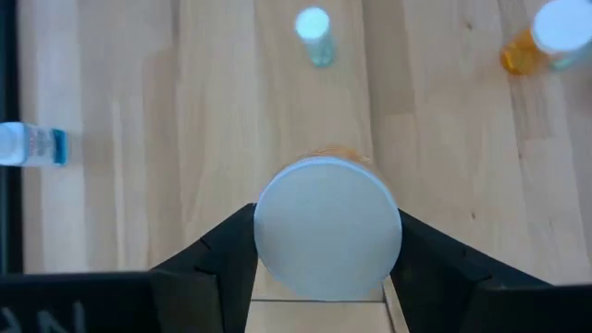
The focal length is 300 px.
To fit around the white cap located at [329, 229], the fingers should spread 1.6 inches.
